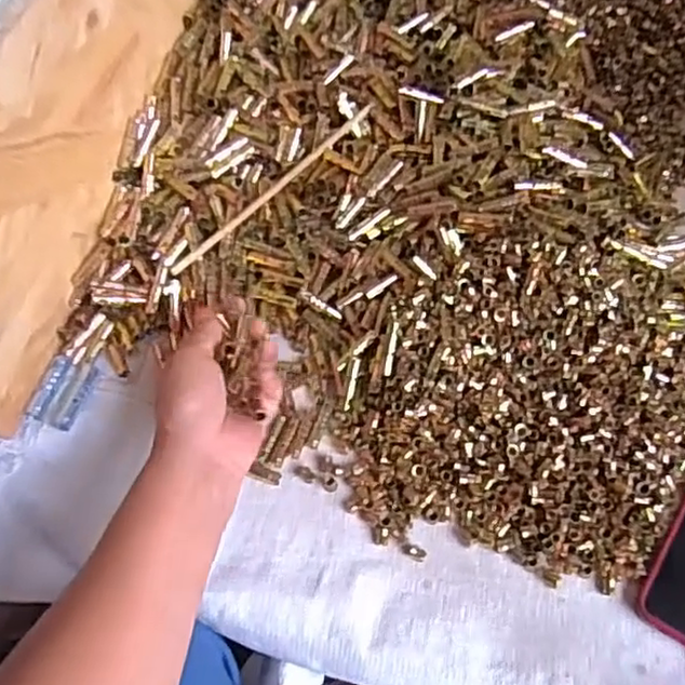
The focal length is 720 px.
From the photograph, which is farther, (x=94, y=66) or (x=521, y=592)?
(x=94, y=66)

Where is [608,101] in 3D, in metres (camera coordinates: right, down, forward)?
(0.240, -0.215, 0.633)

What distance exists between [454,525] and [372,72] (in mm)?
386

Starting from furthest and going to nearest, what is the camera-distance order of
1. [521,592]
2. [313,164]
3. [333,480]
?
1. [313,164]
2. [333,480]
3. [521,592]

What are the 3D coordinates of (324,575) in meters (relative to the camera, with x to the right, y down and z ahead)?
(-0.010, 0.156, 0.475)

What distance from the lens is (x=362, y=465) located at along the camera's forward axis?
51.2 centimetres

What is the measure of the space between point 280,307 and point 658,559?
335mm

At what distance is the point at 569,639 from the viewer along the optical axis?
17.32 inches

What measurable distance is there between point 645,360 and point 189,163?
384 millimetres

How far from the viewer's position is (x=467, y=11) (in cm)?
65.3

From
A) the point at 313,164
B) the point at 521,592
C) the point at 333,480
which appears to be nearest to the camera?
the point at 521,592

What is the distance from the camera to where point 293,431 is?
53.3cm

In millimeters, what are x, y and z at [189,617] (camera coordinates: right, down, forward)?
(-80, 149, 392)

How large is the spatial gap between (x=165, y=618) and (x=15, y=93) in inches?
12.60

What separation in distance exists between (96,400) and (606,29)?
0.546 meters

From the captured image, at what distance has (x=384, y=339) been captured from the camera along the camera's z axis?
0.535 meters

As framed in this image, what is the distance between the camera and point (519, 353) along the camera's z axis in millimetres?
512

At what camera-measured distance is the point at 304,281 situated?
58.0 centimetres

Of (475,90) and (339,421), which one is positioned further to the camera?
(475,90)

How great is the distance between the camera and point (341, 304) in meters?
0.567

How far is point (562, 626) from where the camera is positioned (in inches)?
17.55

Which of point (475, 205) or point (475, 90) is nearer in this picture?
point (475, 205)

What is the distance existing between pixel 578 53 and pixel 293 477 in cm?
45.0
